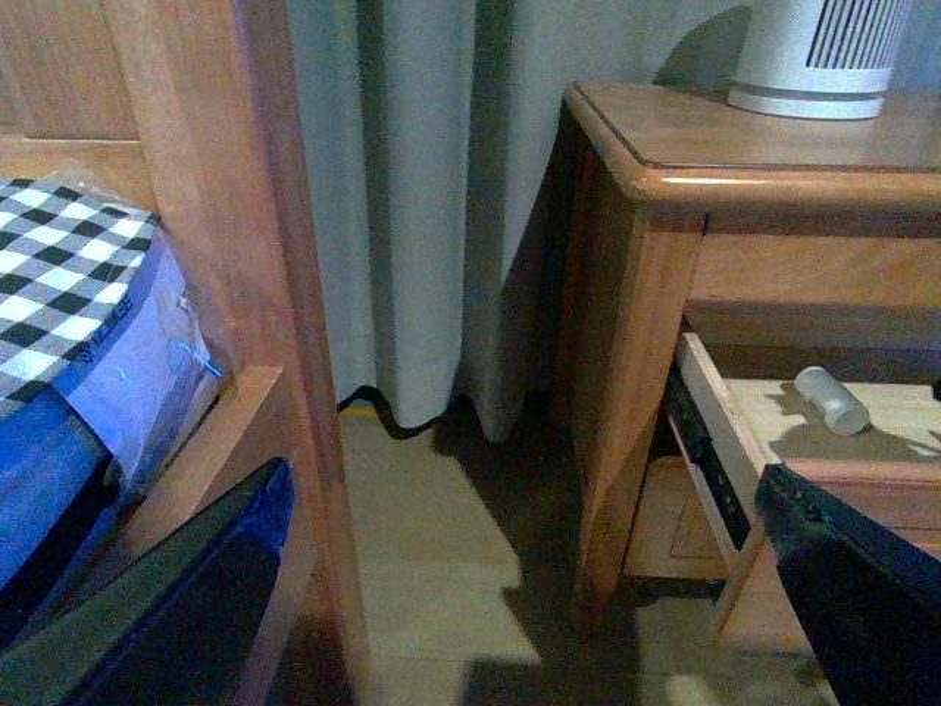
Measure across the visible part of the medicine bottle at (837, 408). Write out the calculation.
True span ≈ 5.5 cm
Edge pixels: (801, 372), (860, 431)
Span in the image = √((860 − 801)² + (431 − 372)²) = 83 px
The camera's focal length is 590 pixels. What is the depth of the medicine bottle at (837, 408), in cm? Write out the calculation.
Distance from the camera = focal length × true span ÷ span in the image = 590 × 5.5 ÷ 83 = 39.1 cm
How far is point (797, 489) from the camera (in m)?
0.092
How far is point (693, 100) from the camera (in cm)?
57.2
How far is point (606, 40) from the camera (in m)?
0.642
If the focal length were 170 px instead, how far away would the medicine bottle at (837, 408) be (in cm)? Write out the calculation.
Distance from the camera = focal length × true span ÷ span in the image = 170 × 5.5 ÷ 83 = 11.3 cm
